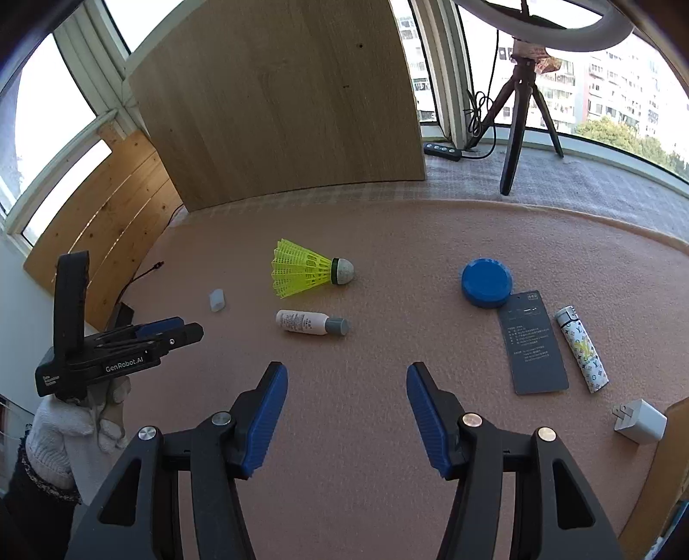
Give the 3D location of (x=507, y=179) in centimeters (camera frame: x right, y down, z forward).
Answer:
(21.0, -15.5, 27.2)

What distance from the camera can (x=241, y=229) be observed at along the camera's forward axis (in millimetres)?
413

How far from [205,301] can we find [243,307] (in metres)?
0.080

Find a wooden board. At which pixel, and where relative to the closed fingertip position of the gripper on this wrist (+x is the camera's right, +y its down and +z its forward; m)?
[280, 104], offset (-0.097, -0.325, 0.178)

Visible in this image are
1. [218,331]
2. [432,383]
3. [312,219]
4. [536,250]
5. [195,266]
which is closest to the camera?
[432,383]

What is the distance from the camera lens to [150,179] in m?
0.499

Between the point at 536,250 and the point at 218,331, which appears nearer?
the point at 536,250

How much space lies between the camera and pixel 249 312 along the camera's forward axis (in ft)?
0.993

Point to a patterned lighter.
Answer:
[582, 349]

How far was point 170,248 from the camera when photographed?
0.486 m

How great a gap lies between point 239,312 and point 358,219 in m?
0.190

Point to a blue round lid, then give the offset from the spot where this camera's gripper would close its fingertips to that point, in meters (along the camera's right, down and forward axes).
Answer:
(487,282), offset (0.127, -0.051, 0.087)

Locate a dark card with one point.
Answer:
[533,349]

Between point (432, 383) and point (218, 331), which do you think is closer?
point (432, 383)

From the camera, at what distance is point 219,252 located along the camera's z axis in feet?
1.309

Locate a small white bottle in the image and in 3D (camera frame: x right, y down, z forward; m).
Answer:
(310, 323), at (-0.033, 0.023, 0.246)

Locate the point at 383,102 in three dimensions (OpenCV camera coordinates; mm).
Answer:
(49, -253, 271)

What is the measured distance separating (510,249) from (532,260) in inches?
1.10

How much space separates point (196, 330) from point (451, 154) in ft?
1.379

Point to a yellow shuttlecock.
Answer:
[308, 274]

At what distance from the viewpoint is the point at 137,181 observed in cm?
46.7

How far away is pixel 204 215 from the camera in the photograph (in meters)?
0.507

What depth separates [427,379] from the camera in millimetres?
97
